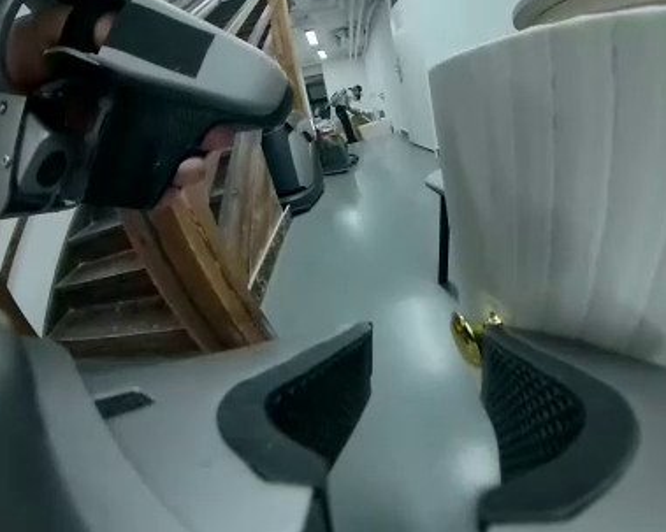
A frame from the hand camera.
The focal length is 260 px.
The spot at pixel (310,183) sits 1.987 m from the camera.
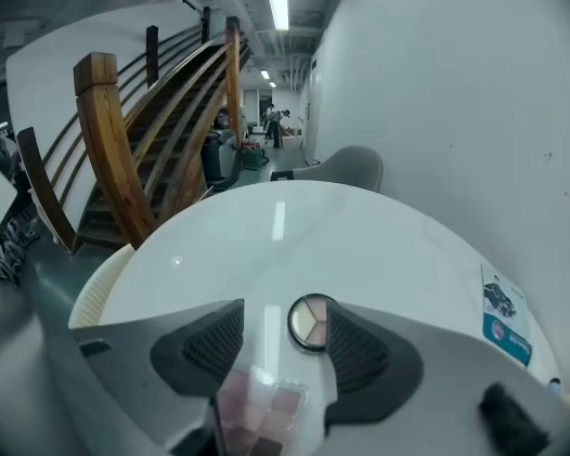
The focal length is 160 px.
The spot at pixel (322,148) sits 1.832 m from the camera.
